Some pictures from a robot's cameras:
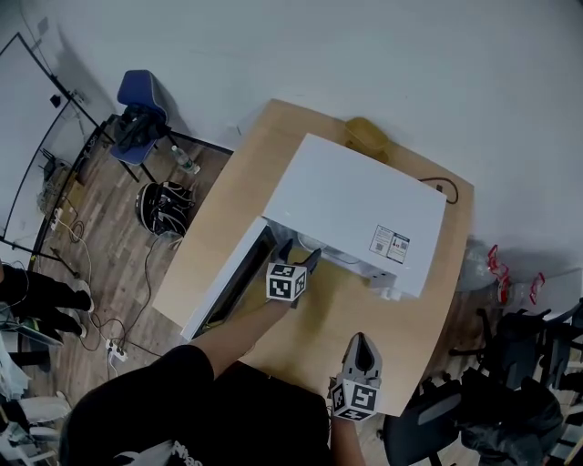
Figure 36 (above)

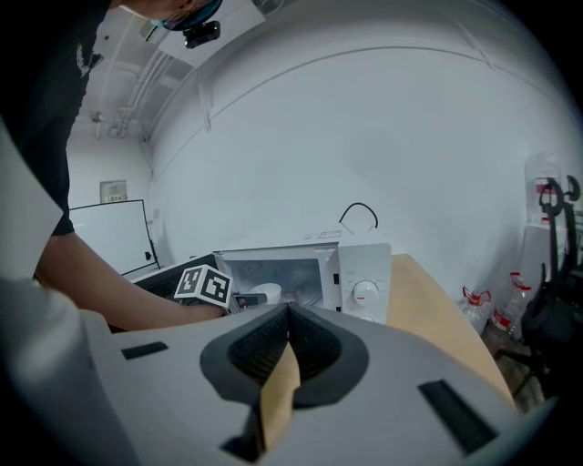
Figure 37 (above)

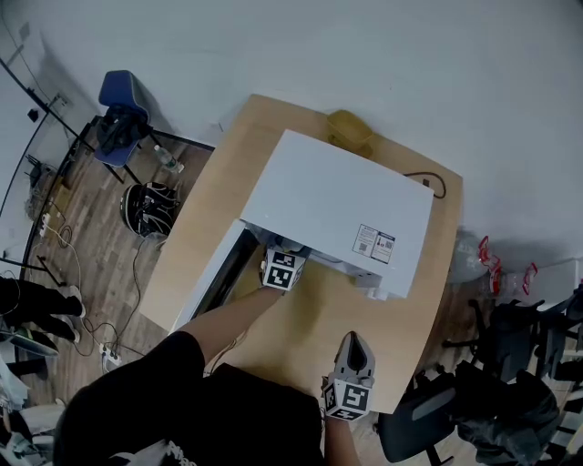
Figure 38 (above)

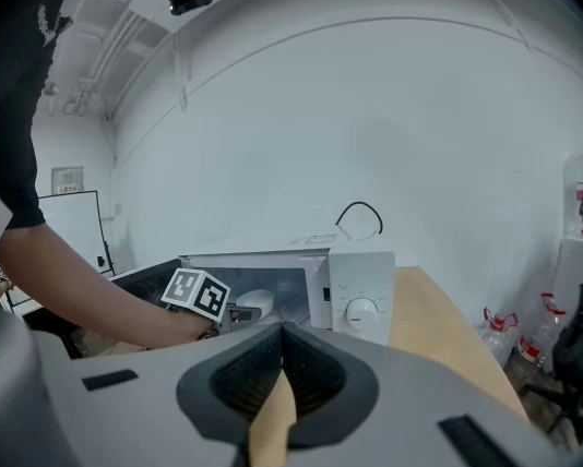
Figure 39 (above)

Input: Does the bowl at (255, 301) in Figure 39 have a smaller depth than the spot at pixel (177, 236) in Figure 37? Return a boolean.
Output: true
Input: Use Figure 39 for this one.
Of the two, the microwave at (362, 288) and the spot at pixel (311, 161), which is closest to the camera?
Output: the microwave at (362, 288)
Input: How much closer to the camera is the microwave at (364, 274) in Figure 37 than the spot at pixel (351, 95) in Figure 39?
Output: 42.6cm
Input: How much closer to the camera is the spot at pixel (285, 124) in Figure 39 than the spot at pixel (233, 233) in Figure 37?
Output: 32.7cm
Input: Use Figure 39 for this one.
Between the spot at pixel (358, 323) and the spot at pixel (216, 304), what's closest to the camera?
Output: the spot at pixel (358, 323)
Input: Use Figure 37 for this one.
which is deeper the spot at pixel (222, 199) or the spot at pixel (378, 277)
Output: the spot at pixel (222, 199)
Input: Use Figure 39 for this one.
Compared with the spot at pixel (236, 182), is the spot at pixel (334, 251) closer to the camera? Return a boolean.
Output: true
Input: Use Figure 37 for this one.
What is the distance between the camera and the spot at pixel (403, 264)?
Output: roughly 53.4cm
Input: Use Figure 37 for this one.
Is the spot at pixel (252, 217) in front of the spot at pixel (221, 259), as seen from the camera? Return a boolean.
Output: false
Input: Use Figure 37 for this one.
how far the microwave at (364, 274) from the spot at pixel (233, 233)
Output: roughly 105.0cm
